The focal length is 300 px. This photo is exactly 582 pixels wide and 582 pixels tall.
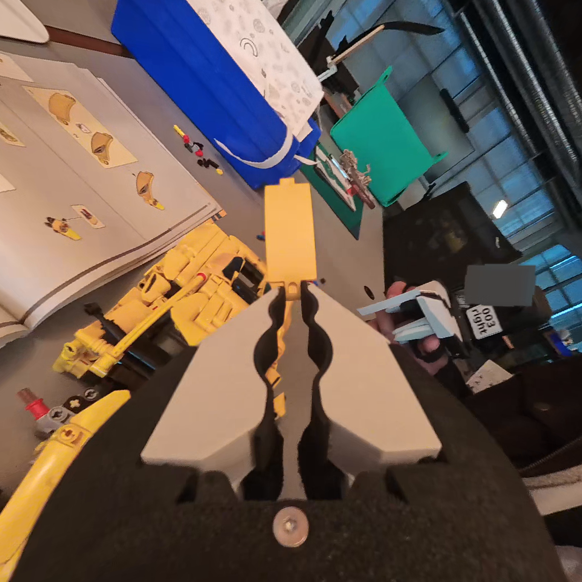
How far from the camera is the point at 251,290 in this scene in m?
0.241

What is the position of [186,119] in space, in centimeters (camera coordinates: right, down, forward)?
(-14.7, -23.9, 45.6)

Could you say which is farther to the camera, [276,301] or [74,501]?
[276,301]

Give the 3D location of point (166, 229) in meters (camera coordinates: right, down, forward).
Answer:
(-0.118, -0.057, 0.300)

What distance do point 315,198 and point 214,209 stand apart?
14.98 inches

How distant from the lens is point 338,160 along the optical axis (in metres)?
1.192

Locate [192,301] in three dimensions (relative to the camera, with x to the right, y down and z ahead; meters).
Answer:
(-0.058, 0.007, 0.181)

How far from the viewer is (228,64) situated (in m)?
0.408

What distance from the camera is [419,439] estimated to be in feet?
0.210

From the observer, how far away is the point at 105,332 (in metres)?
0.164

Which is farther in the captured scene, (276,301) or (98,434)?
(276,301)

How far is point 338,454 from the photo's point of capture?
0.068 m

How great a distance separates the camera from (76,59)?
1.142 ft

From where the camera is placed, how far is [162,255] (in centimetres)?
28.1

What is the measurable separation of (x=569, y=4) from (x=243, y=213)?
5.616 meters

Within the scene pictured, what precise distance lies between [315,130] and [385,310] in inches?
16.40

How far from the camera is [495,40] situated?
4.794 metres

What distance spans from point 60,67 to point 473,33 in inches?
278.07

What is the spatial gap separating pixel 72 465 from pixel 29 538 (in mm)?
13

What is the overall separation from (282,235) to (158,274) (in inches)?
3.94
